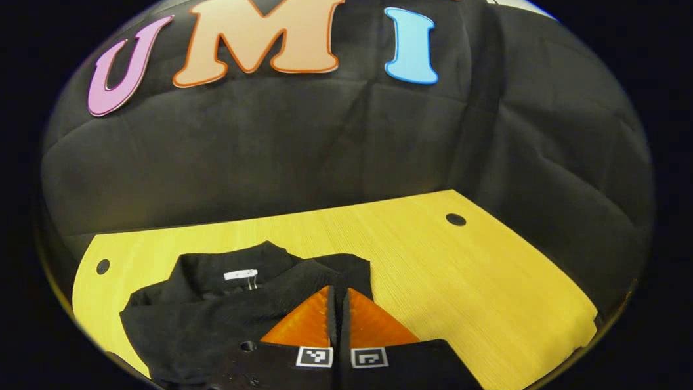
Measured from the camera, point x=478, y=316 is 193 millimetres away.
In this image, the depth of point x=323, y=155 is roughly 428 millimetres.
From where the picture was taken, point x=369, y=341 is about 73 millimetres away.
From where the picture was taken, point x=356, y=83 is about 369 millimetres away.
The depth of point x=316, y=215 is 407 millimetres.
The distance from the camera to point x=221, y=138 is 336 millimetres.
